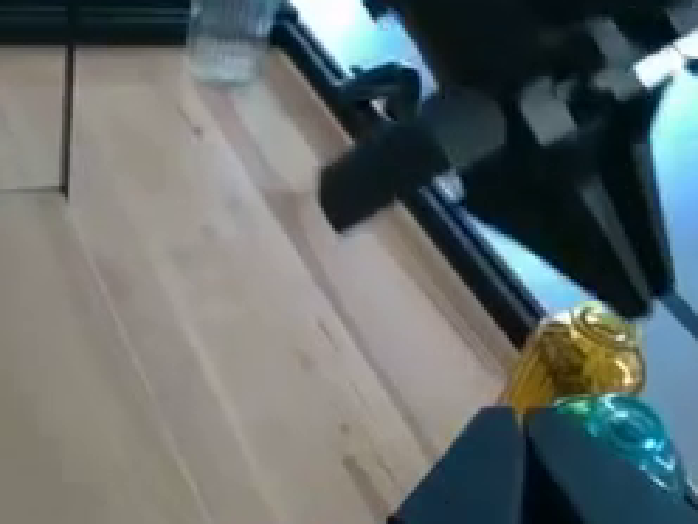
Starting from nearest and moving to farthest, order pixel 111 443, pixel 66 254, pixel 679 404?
1. pixel 111 443
2. pixel 66 254
3. pixel 679 404

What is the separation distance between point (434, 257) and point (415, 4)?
1.033 ft

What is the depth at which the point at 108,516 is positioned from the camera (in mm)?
350

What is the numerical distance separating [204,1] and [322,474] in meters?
0.400

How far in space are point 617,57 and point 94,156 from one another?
384 mm

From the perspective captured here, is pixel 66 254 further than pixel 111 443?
Yes

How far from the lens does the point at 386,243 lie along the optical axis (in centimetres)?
60.0

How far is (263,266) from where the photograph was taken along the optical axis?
21.80 inches

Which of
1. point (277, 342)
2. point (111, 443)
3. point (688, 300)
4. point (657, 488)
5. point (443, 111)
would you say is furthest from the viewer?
point (688, 300)

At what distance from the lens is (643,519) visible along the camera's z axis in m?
0.072

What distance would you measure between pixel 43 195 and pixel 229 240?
117mm

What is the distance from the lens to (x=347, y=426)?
470 millimetres

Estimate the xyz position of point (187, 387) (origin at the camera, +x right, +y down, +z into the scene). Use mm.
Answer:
(-80, 63, 467)

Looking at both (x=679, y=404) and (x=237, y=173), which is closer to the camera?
(x=237, y=173)

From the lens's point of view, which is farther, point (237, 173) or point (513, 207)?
point (237, 173)

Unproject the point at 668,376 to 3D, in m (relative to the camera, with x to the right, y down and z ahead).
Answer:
(0.697, 0.249, 1.929)

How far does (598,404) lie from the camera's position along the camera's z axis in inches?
15.72

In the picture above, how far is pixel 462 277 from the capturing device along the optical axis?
1.934 ft

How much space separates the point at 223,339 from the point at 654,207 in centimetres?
25.8

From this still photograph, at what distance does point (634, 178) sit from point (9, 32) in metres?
0.517

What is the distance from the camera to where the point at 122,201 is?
0.571 meters

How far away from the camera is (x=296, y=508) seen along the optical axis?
1.392 feet

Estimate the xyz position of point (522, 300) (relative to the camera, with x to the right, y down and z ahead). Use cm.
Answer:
(10.9, 2.4, 56.2)
